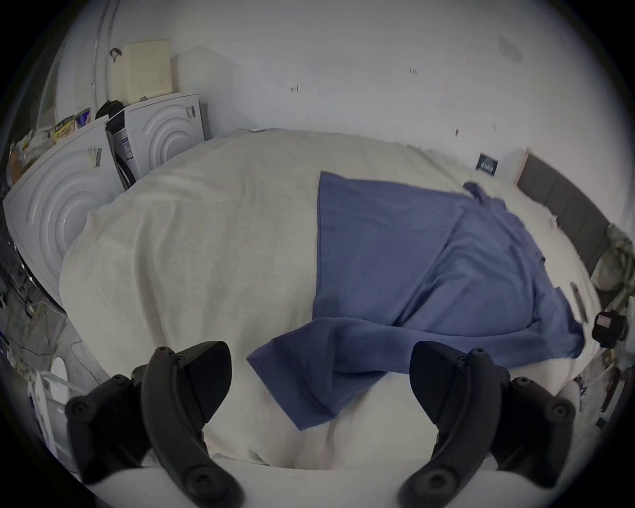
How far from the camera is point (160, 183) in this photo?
1.328ft

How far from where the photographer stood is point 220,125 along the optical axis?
0.98 m

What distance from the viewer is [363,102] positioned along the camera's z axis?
0.80 metres

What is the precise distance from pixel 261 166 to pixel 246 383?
0.47 meters

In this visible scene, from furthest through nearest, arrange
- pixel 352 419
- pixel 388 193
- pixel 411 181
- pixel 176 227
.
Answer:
pixel 411 181 → pixel 388 193 → pixel 176 227 → pixel 352 419

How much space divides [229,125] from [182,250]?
1.21 m

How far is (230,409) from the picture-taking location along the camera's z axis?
116 mm

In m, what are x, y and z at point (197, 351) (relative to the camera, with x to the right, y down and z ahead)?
(-0.054, 0.043, 0.066)

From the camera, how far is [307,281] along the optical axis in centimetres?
21.2

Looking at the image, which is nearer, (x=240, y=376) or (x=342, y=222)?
(x=240, y=376)

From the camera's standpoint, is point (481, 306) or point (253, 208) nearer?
point (481, 306)

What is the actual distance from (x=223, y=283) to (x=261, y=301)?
0.176ft

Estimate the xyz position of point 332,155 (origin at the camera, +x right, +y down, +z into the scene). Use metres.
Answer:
(0.046, -0.310, 0.536)

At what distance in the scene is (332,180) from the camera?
0.38 metres

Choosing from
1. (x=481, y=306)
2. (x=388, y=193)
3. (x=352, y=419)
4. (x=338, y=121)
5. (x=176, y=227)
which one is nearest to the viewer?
(x=352, y=419)

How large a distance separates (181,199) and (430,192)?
0.58 meters

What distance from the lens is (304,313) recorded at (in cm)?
18.6

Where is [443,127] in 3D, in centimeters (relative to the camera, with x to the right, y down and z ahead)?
(73.7, -74.8, 77.5)

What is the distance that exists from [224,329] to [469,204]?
0.57m

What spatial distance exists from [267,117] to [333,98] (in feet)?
1.38

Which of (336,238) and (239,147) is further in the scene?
(239,147)

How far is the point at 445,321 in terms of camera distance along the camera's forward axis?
0.18 metres

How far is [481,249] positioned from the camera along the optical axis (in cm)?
25.6
